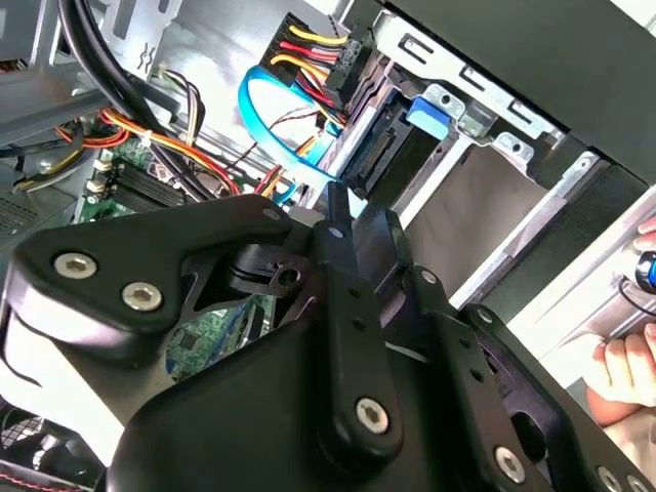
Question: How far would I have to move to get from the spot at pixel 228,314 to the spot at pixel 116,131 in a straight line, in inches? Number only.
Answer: 7.5

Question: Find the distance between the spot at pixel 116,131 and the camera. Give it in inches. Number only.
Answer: 11.5

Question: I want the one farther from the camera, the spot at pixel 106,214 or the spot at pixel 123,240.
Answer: spot at pixel 106,214

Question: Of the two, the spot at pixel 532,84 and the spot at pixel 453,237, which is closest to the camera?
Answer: spot at pixel 532,84

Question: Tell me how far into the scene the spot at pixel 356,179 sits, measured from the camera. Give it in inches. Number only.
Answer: 7.1

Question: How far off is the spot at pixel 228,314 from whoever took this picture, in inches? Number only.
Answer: 15.5

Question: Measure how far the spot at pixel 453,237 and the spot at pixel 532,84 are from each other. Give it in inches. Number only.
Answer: 5.5

